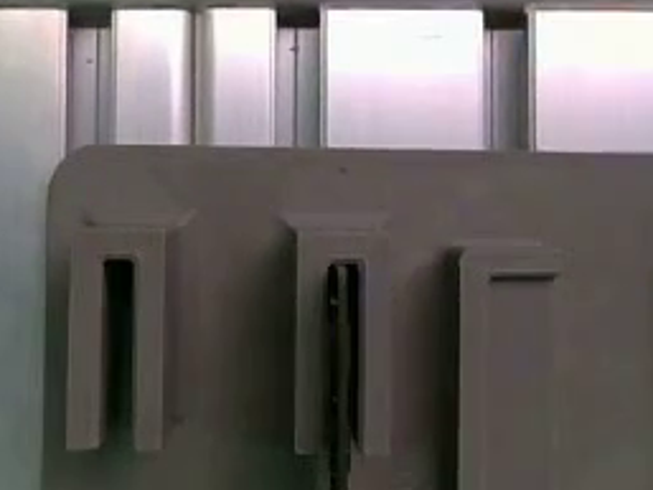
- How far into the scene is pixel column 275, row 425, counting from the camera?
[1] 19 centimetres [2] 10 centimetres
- [1]
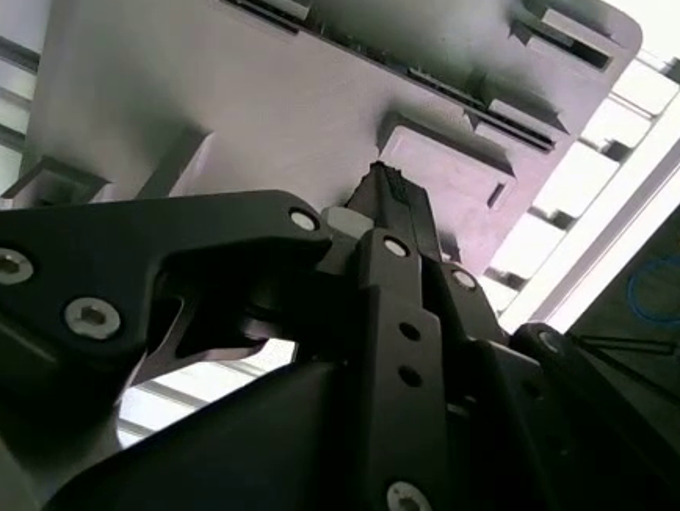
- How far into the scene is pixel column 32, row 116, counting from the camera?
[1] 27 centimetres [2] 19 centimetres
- [1]
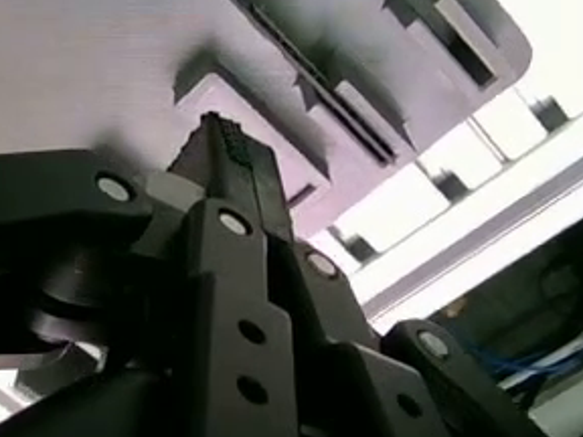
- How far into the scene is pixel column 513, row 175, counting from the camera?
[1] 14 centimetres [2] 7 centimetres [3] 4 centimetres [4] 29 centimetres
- [4]
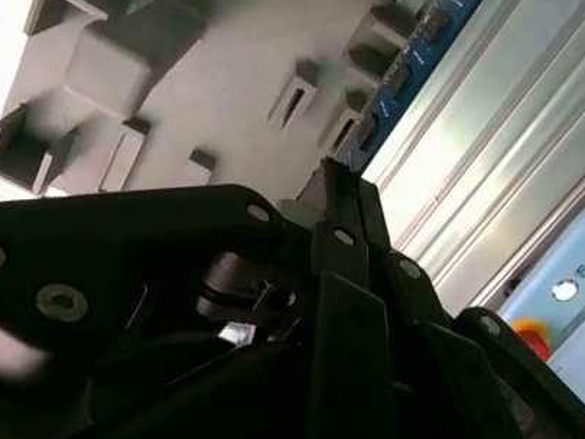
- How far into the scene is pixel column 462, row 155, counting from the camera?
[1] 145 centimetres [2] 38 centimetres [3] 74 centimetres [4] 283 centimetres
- [2]
